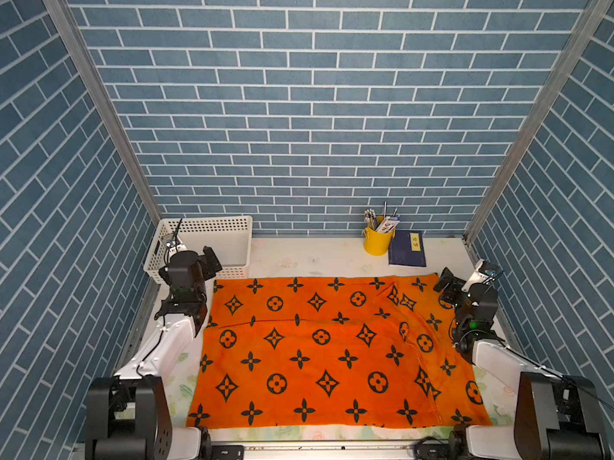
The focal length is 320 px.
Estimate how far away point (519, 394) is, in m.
0.477
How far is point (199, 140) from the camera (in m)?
0.966
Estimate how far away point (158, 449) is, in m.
0.434
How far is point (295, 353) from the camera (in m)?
0.931
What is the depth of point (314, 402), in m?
0.844
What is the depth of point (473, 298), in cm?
68.2
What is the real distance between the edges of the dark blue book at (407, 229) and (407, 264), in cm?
16.8
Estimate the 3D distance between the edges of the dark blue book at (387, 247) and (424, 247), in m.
0.142
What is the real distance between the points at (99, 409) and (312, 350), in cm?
59.2
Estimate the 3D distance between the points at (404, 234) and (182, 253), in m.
0.857
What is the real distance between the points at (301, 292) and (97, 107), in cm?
77.8
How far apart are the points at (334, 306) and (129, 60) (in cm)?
87.2
